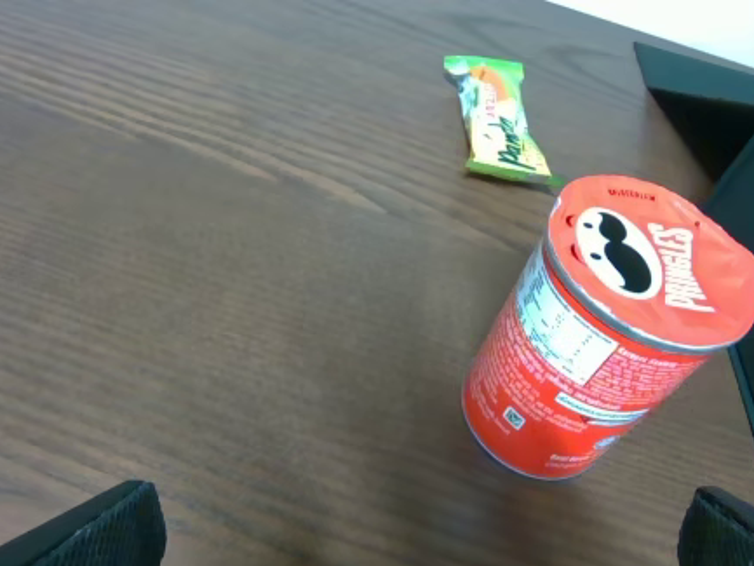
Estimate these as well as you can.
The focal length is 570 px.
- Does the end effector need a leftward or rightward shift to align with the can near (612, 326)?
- right
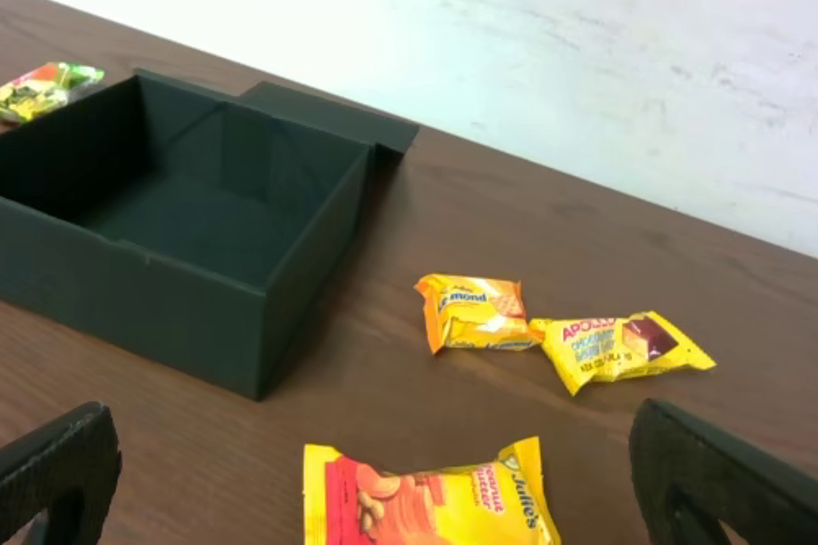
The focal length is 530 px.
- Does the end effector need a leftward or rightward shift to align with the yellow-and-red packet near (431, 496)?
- right
